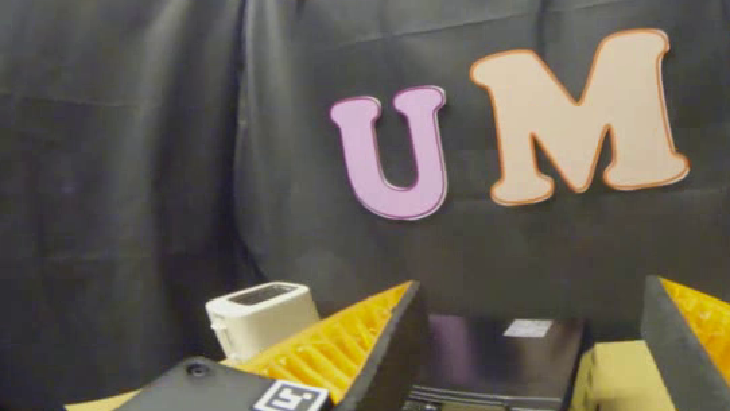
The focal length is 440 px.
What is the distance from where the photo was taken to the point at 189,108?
106.5cm

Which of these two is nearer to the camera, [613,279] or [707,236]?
[707,236]

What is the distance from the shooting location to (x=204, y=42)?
3.521 ft

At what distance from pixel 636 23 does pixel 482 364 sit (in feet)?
2.14

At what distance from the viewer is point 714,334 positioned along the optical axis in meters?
0.09

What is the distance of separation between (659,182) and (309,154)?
30.34 inches

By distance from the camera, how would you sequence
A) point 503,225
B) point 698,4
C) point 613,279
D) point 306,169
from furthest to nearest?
1. point 306,169
2. point 503,225
3. point 613,279
4. point 698,4

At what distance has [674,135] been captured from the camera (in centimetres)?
58.2

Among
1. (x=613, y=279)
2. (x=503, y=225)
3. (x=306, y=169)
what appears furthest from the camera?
(x=306, y=169)

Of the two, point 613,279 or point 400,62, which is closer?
point 613,279

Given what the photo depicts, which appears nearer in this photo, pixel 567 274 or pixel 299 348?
pixel 299 348

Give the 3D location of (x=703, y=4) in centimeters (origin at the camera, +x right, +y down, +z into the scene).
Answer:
(53.9, -37.2, 49.1)

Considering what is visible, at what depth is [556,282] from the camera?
2.513 feet

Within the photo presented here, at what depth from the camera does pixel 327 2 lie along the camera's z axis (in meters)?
0.97

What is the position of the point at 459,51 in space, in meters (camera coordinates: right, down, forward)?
(0.170, -0.332, 0.775)

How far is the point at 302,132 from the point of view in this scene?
106.7 centimetres

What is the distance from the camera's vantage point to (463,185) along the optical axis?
0.83 meters

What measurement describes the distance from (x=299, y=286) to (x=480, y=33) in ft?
2.31

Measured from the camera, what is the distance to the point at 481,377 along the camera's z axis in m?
0.42

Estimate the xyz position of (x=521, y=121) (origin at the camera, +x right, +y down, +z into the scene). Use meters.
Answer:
(0.274, -0.168, 0.727)

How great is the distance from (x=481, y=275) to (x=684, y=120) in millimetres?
513

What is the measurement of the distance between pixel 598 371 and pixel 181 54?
120.6 cm

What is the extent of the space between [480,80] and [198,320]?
95.3cm
